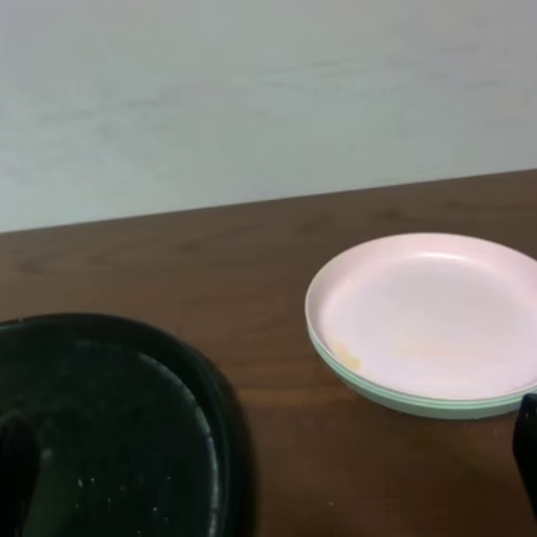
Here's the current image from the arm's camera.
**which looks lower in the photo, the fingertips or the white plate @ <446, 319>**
the fingertips

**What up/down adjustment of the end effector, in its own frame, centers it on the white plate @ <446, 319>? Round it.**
down by 11 cm

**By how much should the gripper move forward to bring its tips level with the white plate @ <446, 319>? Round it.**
24 cm

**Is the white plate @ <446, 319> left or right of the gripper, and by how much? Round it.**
right by 14 cm

